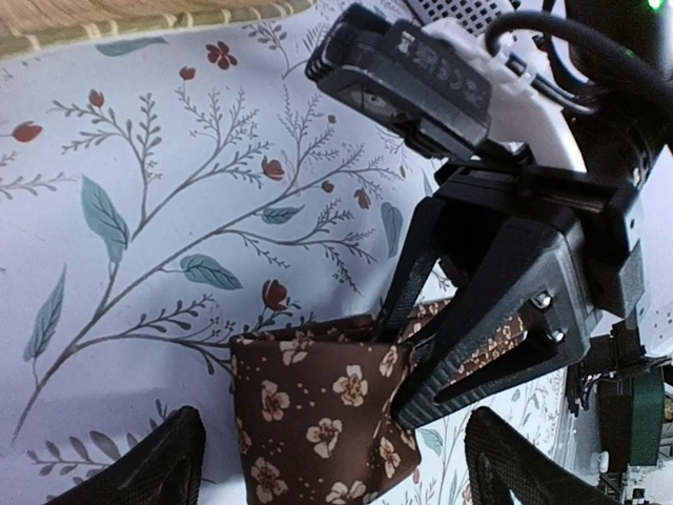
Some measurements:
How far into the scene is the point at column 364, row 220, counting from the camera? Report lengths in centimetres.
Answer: Looks like 18.0 centimetres.
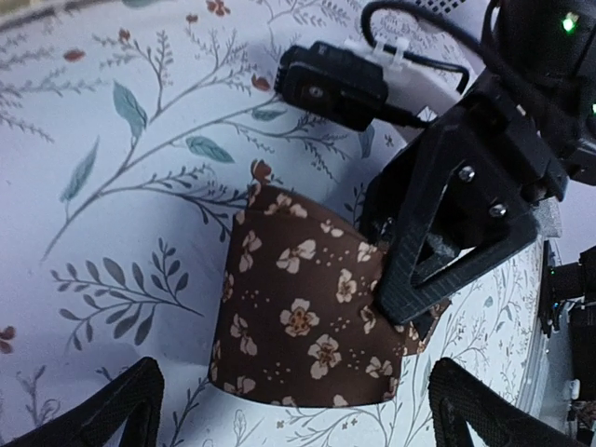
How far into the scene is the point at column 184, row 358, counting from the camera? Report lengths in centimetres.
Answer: Looks like 10.5 centimetres.
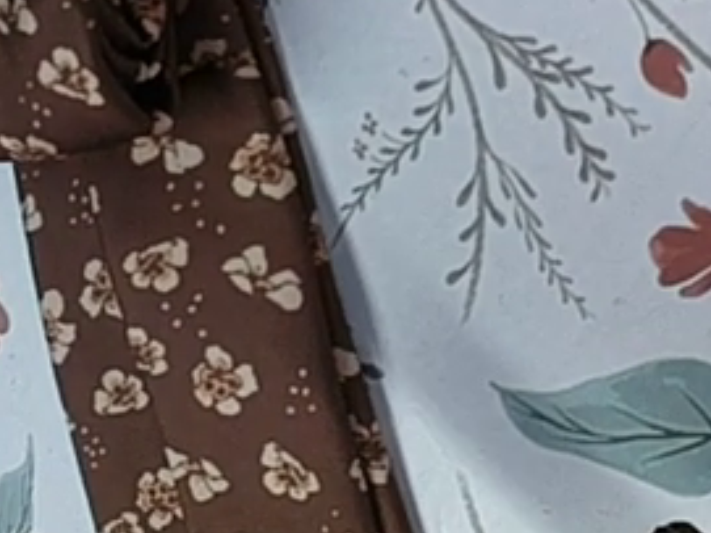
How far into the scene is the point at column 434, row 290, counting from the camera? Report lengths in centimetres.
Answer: Looks like 12.8 centimetres.
